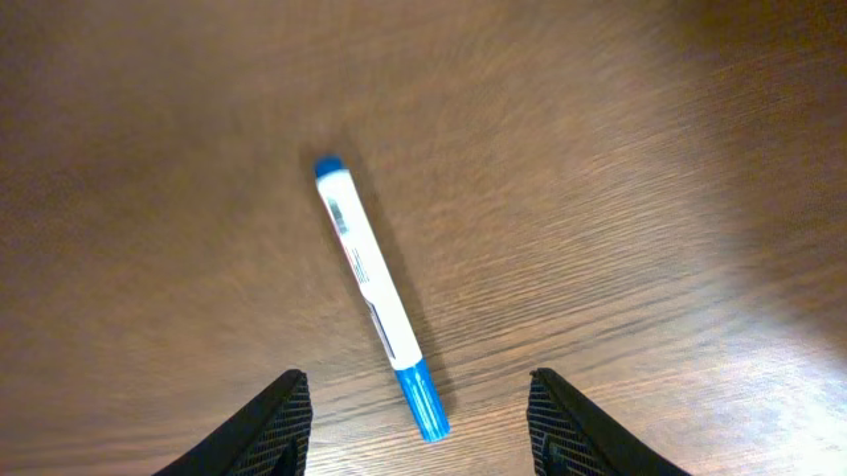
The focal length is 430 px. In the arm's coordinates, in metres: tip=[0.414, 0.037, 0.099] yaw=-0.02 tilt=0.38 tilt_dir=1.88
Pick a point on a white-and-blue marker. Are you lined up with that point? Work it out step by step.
White-and-blue marker: at (336, 189)
Going straight down, the gripper lands at: (451, 287)
Offset right in the picture ≈ -0.050 m
Offset up in the picture ≈ 0.046 m
Picture right, in the arm's axes = (cos(yaw), sin(yaw)) = (cos(-0.02), sin(-0.02)) = (1.000, -0.020)
Picture up, in the arm's axes = (-sin(yaw), cos(yaw)) = (0.020, 1.000)
Move = offset right × picture right + offset up × picture up = -0.050 × (1.000, -0.020) + 0.046 × (0.020, 1.000) = (-0.049, 0.047) m
New position = tip + move = (0.414, 0.037) + (-0.049, 0.047) = (0.365, 0.084) m
Length of the move = √((-0.049)² + 0.047²) = 0.068 m
Lined up (within 0.02 m)? 0.068 ≥ 0.02, so no
